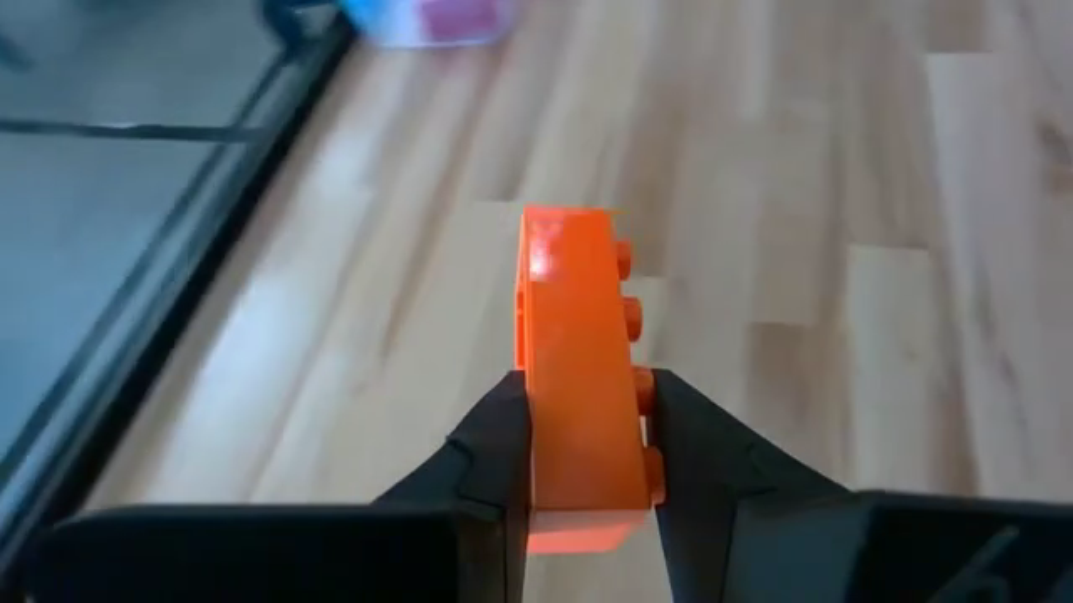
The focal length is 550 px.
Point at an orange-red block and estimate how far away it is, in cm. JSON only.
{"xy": [570, 335], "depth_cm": 10.2}
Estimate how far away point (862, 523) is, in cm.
4.4
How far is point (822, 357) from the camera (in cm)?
24.6
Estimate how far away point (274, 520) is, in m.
0.034
